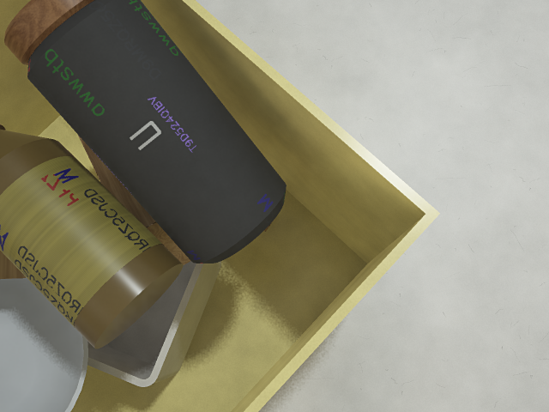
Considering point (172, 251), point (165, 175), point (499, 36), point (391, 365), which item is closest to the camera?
point (165, 175)

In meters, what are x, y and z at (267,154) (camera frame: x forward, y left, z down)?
(0.421, 0.006, -0.039)

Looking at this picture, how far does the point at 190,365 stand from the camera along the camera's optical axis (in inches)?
17.71

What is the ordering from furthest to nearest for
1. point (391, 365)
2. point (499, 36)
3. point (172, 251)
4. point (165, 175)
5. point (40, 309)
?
point (499, 36) → point (391, 365) → point (40, 309) → point (172, 251) → point (165, 175)

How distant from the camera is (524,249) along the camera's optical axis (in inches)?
18.14

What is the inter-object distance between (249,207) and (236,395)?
0.23 metres

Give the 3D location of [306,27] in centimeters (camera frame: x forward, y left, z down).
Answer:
(51.1, -3.0, -16.5)

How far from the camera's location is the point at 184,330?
0.41 m

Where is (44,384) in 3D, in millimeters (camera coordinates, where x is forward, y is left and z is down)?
(375, 157, 121)

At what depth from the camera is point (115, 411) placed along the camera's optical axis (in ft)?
1.46

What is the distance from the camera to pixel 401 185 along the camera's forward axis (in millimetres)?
252

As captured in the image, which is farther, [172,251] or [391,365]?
[391,365]

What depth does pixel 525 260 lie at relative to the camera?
45.9cm

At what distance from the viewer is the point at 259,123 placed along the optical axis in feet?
1.18

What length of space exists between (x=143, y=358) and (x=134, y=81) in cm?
27.4

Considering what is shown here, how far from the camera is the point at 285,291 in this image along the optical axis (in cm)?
45.9

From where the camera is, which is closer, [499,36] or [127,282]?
[127,282]

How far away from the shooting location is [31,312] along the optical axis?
0.39m

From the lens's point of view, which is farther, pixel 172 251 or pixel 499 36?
pixel 499 36

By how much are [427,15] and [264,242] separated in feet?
0.85

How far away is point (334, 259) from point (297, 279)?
35mm

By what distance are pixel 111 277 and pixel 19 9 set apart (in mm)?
227

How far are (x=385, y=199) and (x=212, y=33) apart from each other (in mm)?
122
